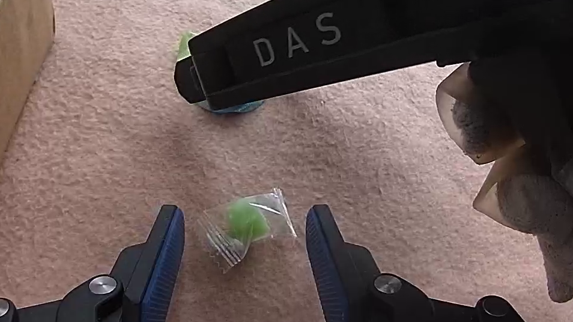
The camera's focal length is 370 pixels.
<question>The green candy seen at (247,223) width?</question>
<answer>13 mm</answer>
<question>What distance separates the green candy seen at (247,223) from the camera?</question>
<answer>126 mm</answer>
